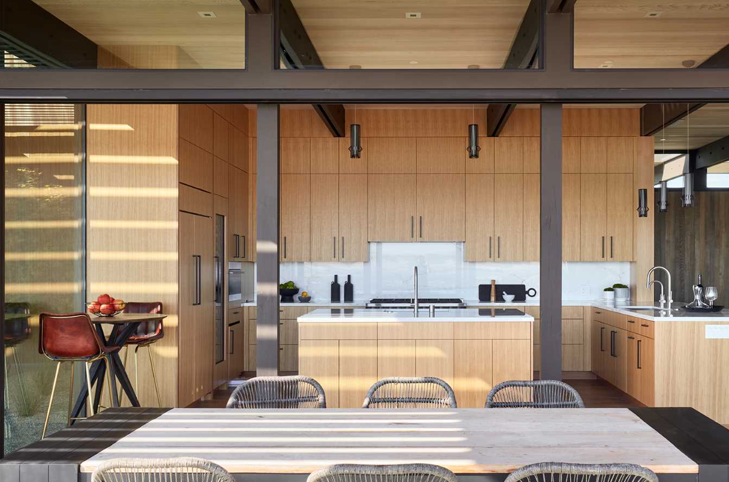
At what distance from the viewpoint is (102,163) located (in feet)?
18.3

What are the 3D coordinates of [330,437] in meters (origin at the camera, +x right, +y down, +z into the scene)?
(-0.13, 0.75, 2.36)

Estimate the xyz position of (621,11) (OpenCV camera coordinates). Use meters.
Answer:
(1.68, -1.50, 4.07)

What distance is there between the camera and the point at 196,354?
596cm

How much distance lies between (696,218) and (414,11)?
7.84 metres

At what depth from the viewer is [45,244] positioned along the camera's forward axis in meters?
4.87

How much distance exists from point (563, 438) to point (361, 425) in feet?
2.61

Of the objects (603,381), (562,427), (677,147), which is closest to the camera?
(562,427)

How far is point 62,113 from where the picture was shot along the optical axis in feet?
16.0

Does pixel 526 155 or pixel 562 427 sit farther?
pixel 526 155

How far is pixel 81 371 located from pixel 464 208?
14.6 ft

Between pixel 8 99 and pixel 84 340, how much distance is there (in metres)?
1.68

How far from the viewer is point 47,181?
4.90 meters

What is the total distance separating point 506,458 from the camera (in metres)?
2.05

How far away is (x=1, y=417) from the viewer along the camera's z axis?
412 cm

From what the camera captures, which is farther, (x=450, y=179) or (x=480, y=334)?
(x=450, y=179)

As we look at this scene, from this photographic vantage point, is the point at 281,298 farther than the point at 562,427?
Yes

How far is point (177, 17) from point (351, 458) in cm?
316

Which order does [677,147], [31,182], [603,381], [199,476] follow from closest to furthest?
[199,476] < [31,182] < [603,381] < [677,147]

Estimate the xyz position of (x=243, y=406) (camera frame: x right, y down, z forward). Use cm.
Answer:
(-60, 82, 311)

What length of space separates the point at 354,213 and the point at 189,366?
283cm

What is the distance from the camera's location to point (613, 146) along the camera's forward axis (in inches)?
290

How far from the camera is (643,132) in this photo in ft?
24.0
